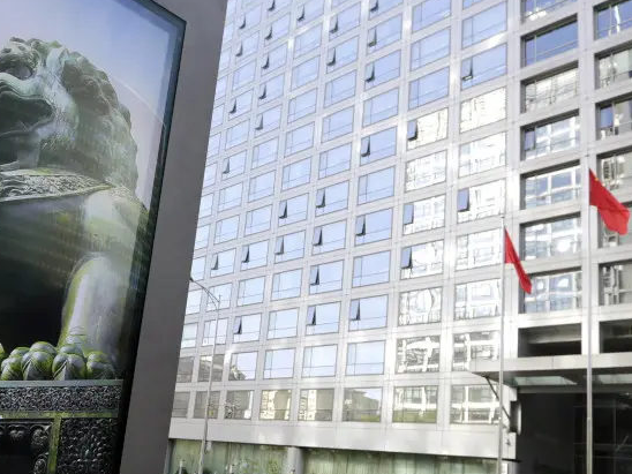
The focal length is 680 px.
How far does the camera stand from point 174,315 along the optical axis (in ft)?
6.88

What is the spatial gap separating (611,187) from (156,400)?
33112 mm

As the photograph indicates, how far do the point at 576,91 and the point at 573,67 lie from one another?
4.54 feet

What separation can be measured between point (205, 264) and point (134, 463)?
158 feet

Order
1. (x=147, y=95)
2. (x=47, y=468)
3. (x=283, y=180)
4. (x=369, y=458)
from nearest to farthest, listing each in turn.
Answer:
(x=47, y=468) < (x=147, y=95) < (x=369, y=458) < (x=283, y=180)

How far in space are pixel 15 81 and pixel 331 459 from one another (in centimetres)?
3834

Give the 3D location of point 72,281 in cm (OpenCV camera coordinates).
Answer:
(-70, 13, 188)

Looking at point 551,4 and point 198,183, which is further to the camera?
point 551,4

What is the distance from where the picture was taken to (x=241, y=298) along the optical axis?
45646 mm

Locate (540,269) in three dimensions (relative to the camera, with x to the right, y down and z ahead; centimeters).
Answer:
(969, 161, 3303)

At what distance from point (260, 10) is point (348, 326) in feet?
92.6

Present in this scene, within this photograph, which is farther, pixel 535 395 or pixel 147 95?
pixel 535 395

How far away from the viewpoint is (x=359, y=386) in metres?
37.4

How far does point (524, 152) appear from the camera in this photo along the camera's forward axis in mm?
35685

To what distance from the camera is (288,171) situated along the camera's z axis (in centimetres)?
4667

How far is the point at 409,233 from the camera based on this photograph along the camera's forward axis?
38.3m

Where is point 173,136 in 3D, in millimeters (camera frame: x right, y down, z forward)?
(-460, -318, 2180)

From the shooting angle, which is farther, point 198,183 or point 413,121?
point 413,121

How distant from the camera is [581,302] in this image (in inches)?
1237

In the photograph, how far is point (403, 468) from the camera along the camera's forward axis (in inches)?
1377

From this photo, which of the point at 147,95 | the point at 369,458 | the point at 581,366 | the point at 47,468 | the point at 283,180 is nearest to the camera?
the point at 47,468

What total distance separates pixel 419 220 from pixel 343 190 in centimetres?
620

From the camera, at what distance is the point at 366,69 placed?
148ft
